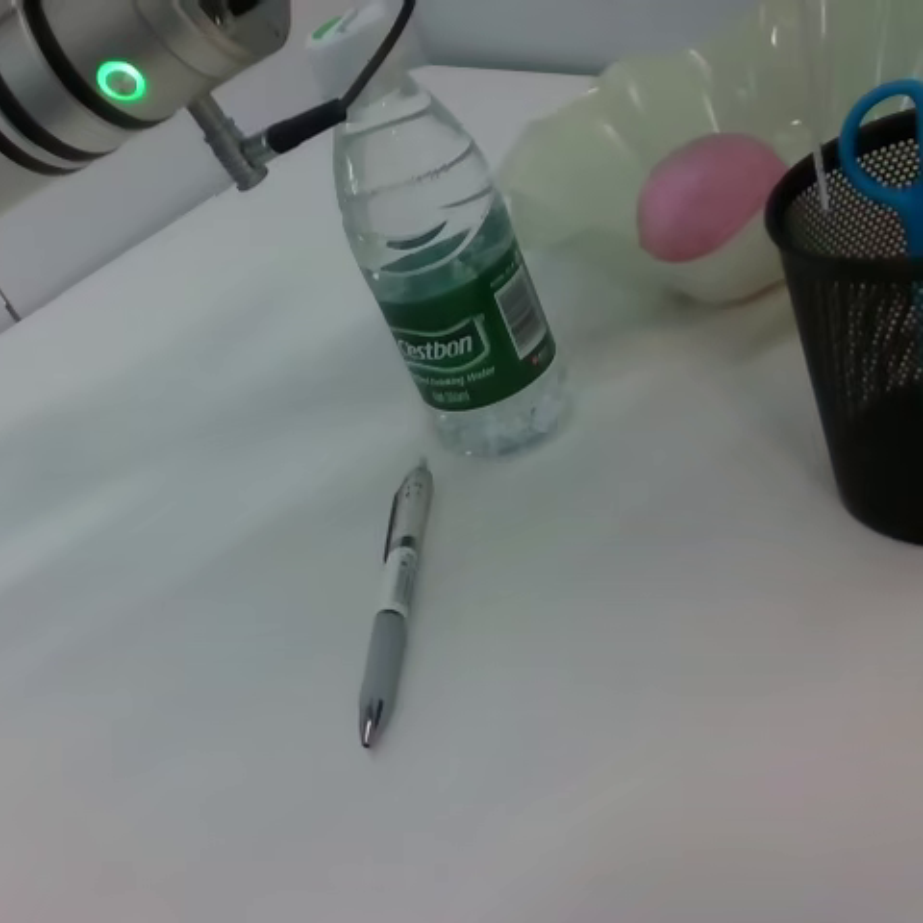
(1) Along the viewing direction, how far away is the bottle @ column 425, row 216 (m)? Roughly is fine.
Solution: 0.42 m
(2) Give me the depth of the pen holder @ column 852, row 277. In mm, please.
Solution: 302 mm
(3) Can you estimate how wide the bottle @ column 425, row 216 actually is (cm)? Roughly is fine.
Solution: 6 cm
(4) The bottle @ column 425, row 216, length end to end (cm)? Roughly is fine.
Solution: 15 cm
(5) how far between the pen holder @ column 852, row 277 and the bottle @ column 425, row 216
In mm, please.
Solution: 158 mm
